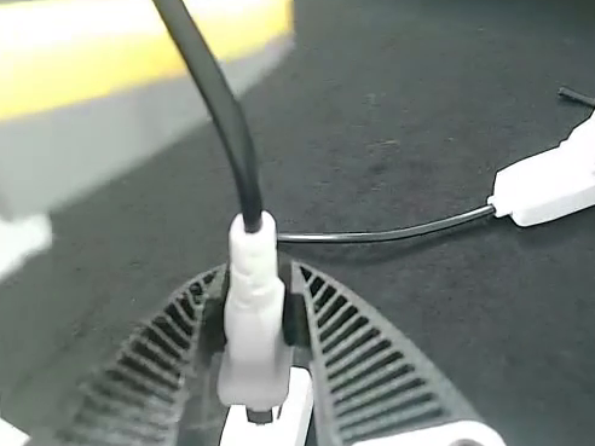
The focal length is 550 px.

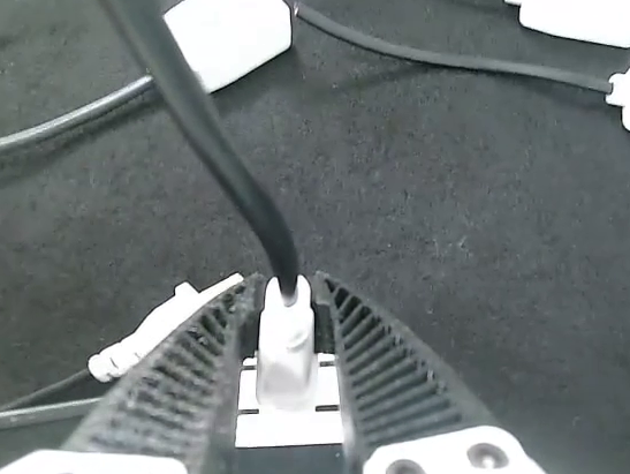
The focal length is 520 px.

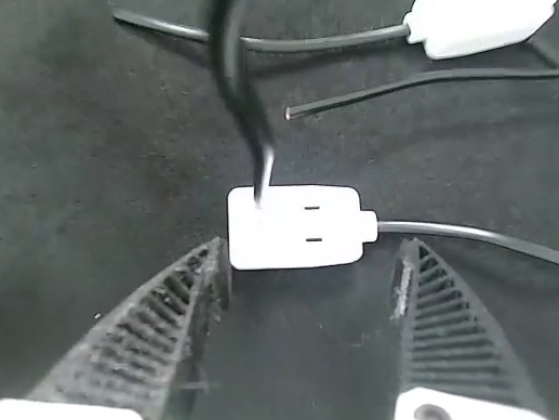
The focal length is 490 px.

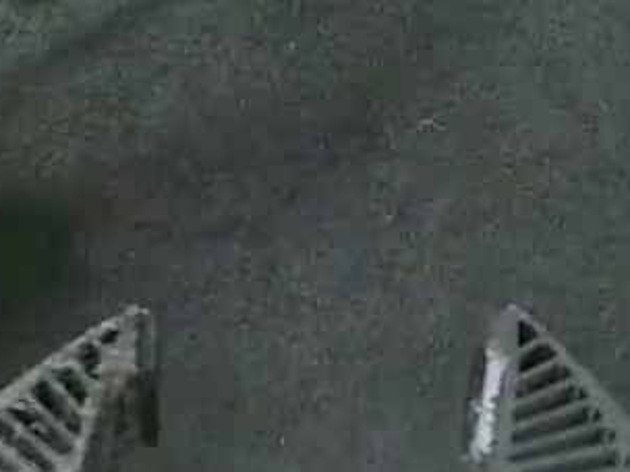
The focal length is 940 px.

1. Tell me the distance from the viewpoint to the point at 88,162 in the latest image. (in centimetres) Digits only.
21.9
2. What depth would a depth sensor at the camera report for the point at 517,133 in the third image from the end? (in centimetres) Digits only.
19.7
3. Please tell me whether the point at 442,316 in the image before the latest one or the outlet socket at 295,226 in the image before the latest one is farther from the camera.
outlet socket at 295,226 in the image before the latest one
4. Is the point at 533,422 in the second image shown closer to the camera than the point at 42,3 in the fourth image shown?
yes
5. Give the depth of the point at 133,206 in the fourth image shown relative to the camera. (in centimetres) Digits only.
21.5
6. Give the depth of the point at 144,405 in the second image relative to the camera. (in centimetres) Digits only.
9.0
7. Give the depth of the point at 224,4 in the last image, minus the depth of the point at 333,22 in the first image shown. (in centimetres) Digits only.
-20.3
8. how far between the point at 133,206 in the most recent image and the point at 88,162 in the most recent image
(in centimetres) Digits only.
1.6
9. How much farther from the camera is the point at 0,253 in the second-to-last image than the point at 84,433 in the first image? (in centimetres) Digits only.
10.8
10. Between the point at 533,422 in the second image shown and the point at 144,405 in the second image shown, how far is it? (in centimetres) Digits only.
12.2
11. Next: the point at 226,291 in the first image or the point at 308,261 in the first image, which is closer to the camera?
point at 226,291 in the first image
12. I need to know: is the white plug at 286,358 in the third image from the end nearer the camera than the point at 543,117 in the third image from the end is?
yes
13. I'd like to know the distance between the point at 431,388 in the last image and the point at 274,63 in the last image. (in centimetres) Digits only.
8.5
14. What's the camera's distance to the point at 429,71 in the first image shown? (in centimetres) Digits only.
37.0
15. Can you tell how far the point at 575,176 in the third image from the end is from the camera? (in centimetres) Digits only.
19.1
